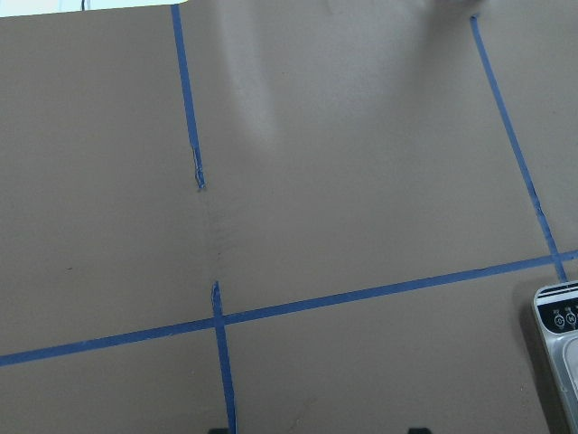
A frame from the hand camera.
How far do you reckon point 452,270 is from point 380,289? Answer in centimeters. They're about 8.9 centimeters apart.
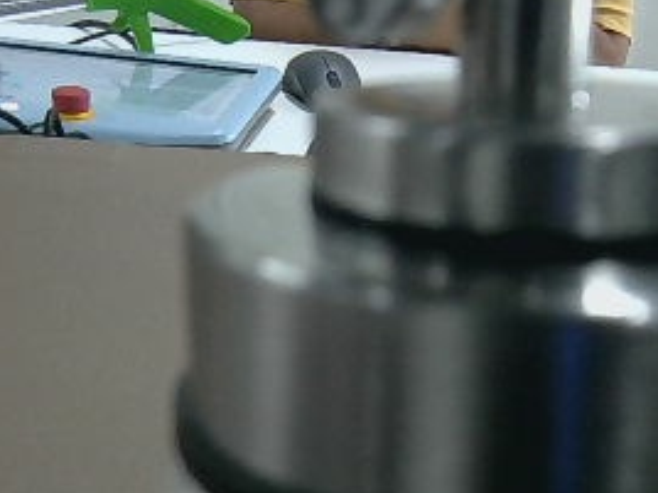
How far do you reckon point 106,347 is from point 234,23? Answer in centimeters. They're about 70.7 centimeters apart.
